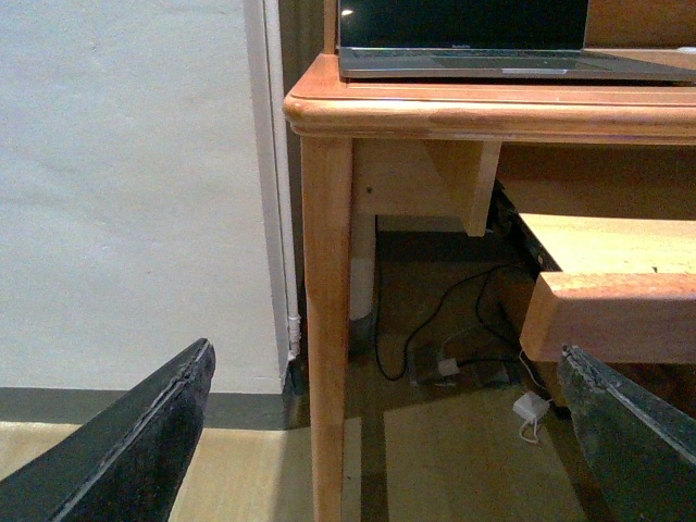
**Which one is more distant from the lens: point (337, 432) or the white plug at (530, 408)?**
the white plug at (530, 408)

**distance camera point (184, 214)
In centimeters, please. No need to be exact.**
68 cm

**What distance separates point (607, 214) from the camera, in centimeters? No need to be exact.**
32 cm

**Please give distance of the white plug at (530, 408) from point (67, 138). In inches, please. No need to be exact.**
39 in

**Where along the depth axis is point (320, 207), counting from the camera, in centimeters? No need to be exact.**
34 cm

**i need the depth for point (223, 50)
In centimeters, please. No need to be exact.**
56 cm

